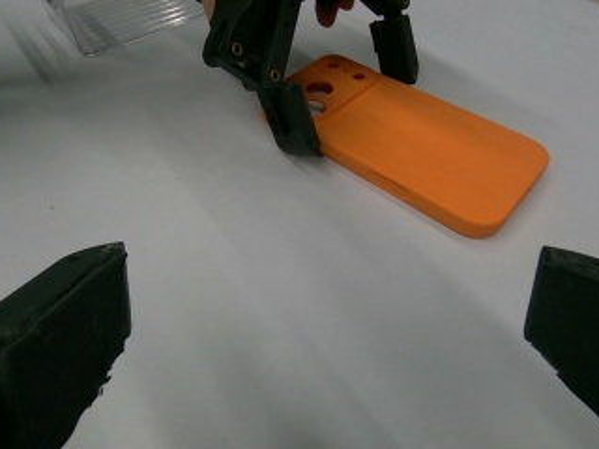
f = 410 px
### Depth estimate for the case seen at column 437, row 156, please. Use inches.
~8.3 inches

### Depth to the surface at column 188, row 360, please. Use inches.
~6.2 inches

### Let me check the distance from the surface at column 137, row 34 to the case seen at column 437, row 156. Use inches.
~10.3 inches

### Work out how far the surface at column 38, row 189 is from the camera's viewpoint. Use inches.
~8.6 inches

### I'd like to know which is nearer the camera: the surface at column 450, row 427 or the surface at column 137, row 34.
The surface at column 450, row 427

### The surface at column 261, row 390 and the surface at column 309, row 19: how much farther off is the second one, in inches?
~7.3 inches

